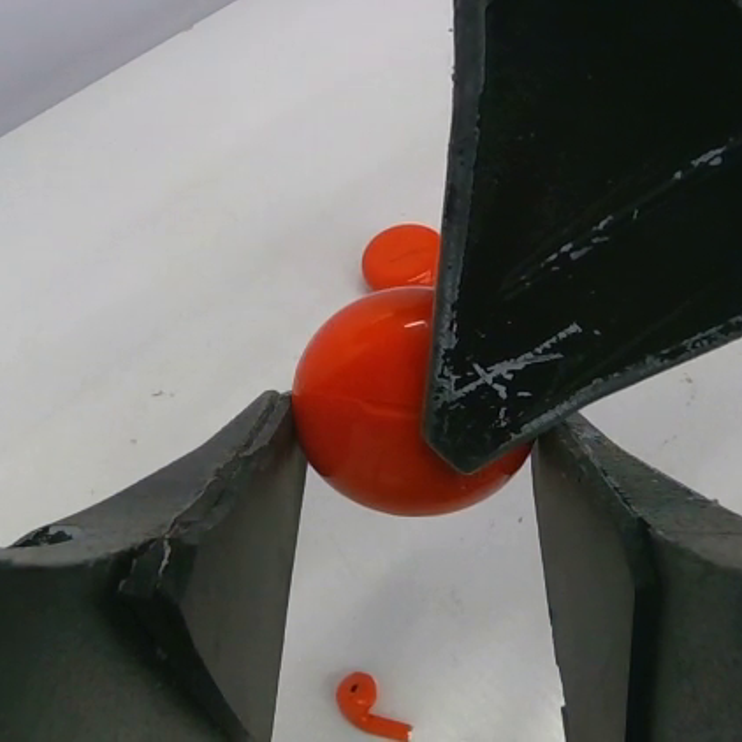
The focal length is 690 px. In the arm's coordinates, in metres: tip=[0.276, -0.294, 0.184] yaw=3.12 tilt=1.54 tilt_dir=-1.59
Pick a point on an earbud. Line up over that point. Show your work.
Earbud: pixel (357, 693)
Spot straight below the gripper: (419, 410)
Error right in the picture ≈ -0.041 m
Error up in the picture ≈ -0.027 m
Picture right, in the arm's axes = (cos(yaw), sin(yaw)) = (cos(3.12), sin(3.12)) = (-1.000, 0.022)
Picture up, in the arm's axes = (-sin(yaw), cos(yaw)) = (-0.022, -1.000)
Move = error right · picture right + error up · picture up = -0.041 · (-1.000, 0.022) + (-0.027) · (-0.022, -1.000) = (0.042, 0.026) m
New position = tip + move = (0.276, -0.294) + (0.042, 0.026) = (0.318, -0.268) m
Distance to move = √(0.042² + 0.026²) = 0.049 m
Lined up before the move (within 0.02 m)? 0.049 ≥ 0.02, so no
